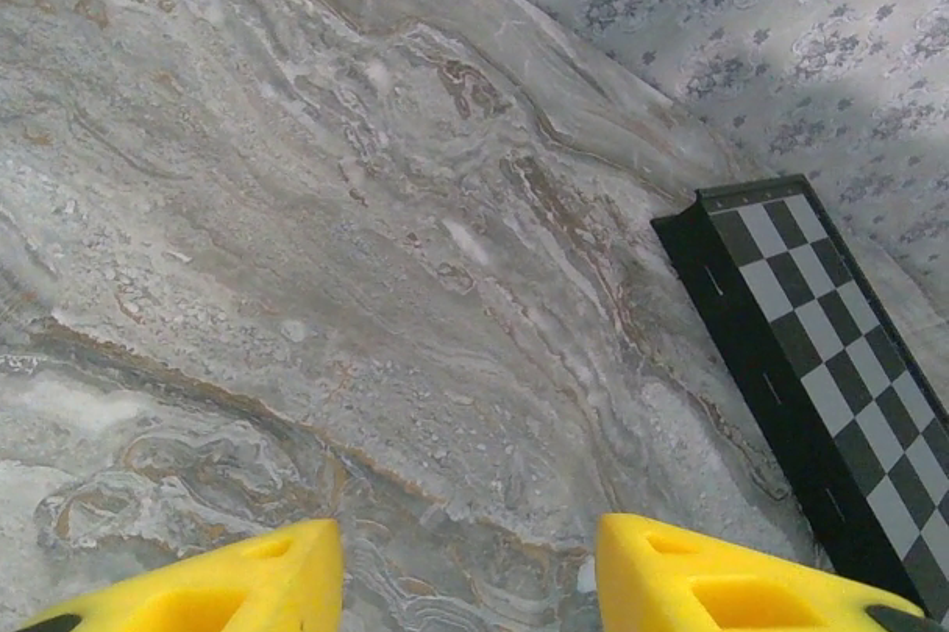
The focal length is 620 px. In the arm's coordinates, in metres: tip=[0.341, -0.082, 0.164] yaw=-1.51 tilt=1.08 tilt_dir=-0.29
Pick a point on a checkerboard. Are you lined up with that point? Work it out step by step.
Checkerboard: pixel (824, 379)
Where the gripper would land if lowered straight down: (225, 613)
Error right in the picture ≈ 0.344 m
Error up in the picture ≈ 0.150 m
Picture right, in the arm's axes = (cos(yaw), sin(yaw)) = (cos(-1.51), sin(-1.51)) = (0.061, -0.998)
Picture up, in the arm's axes = (-sin(yaw), cos(yaw)) = (0.998, 0.061)
Move = error right × picture right + error up × picture up = 0.344 × (0.061, -0.998) + 0.150 × (0.998, 0.061) = (0.171, -0.334) m
Goal = tip + move = (0.341, -0.082) + (0.171, -0.334) = (0.512, -0.416) m
Length of the move = √(0.171² + (-0.334)²) = 0.375 m
Lined up (within 0.02 m)? 0.375 ≥ 0.02, so no
